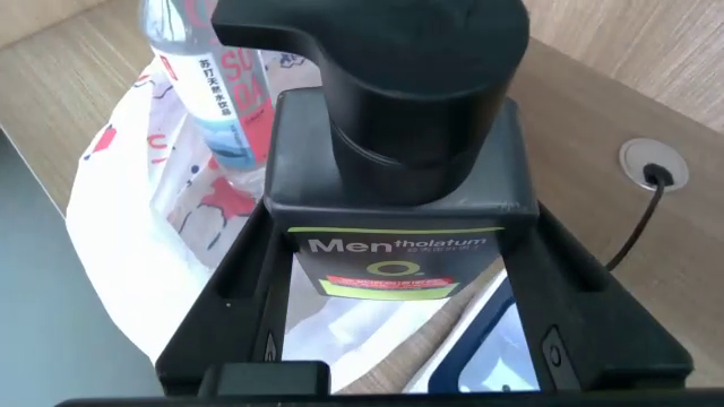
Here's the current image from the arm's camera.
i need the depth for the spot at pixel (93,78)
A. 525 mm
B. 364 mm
B
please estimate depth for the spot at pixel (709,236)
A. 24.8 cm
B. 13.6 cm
A
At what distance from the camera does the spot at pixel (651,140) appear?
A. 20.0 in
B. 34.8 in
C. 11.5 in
C
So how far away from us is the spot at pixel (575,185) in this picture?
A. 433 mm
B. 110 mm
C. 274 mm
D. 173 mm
C
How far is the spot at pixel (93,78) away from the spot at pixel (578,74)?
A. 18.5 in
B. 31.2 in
A
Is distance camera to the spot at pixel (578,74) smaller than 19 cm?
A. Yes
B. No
B
